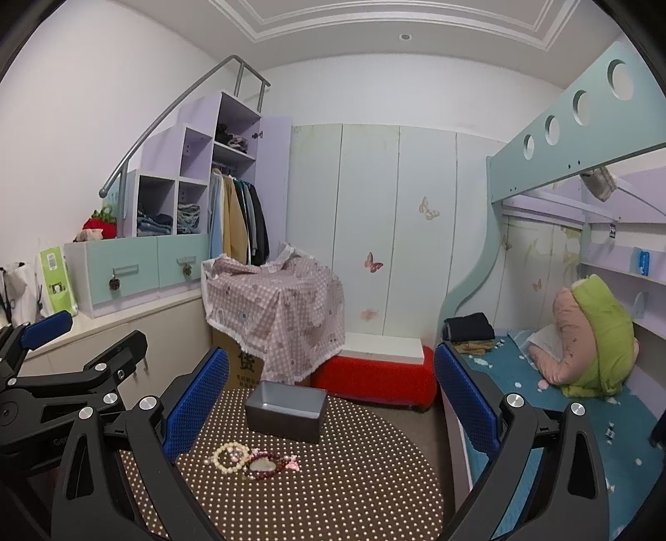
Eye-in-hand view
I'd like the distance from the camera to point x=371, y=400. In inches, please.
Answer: about 57.3 inches
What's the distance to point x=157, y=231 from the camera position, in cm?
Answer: about 97.5 centimeters
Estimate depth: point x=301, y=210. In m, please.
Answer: about 1.773 meters
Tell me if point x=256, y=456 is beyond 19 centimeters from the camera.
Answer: yes
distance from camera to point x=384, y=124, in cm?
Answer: about 156.9 centimeters
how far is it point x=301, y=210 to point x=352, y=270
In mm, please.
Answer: about 547 millimeters
